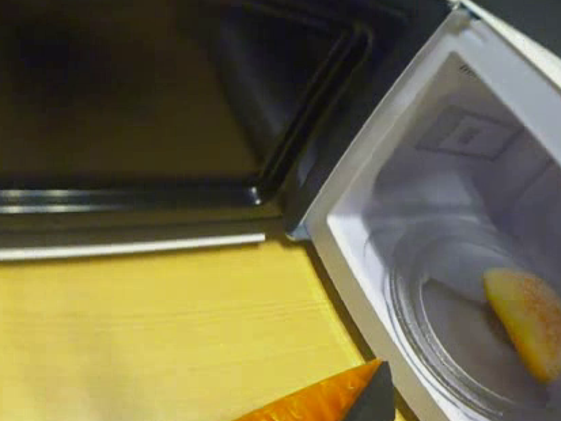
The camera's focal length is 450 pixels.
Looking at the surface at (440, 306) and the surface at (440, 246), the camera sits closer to the surface at (440, 306).
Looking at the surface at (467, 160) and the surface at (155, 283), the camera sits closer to the surface at (155, 283).
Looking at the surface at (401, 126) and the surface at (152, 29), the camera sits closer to the surface at (152, 29).
